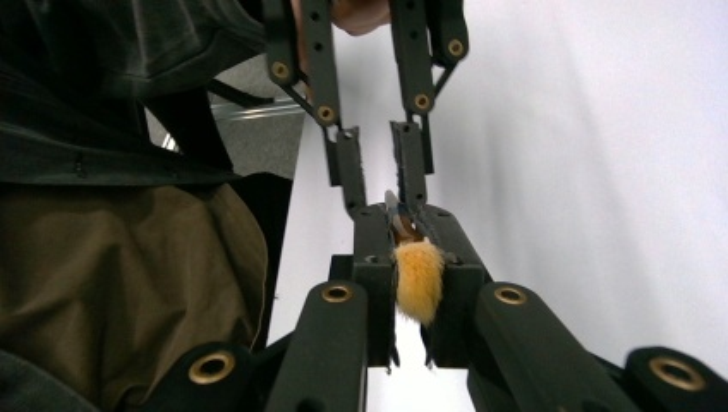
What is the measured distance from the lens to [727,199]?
0.216m

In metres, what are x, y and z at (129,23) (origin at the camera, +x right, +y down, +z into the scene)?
(-0.181, -0.143, 0.287)

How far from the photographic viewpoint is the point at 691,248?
207 mm

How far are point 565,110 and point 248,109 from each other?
1.115 m

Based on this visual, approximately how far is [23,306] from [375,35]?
0.357 metres

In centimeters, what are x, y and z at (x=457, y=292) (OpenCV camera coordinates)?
(2.0, 1.8, 7.8)

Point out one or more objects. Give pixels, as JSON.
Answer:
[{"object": "brass-coloured ferrule", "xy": [406, 232]}]

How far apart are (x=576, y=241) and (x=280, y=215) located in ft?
0.895

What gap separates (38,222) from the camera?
0.921ft

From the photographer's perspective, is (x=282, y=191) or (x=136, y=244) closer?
(x=136, y=244)

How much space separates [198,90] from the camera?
44.5 cm

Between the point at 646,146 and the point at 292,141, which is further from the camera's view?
the point at 292,141

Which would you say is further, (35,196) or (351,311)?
(35,196)

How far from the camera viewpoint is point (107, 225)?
1.023 feet

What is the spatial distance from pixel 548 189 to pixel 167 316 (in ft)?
1.016

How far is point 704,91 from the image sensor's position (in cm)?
25.6

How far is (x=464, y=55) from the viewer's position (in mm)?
139

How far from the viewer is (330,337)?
63mm
